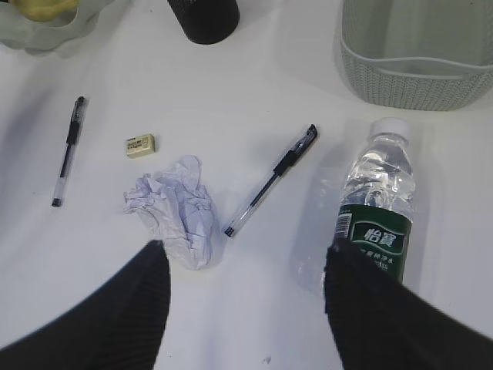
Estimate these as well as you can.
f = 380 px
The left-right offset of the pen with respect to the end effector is 36 mm right.
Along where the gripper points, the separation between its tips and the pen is 260 mm.
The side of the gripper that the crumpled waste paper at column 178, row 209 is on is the left.
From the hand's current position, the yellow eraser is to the left.
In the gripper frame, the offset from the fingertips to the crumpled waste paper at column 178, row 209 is 60 mm left, 111 mm down and 217 mm forward.
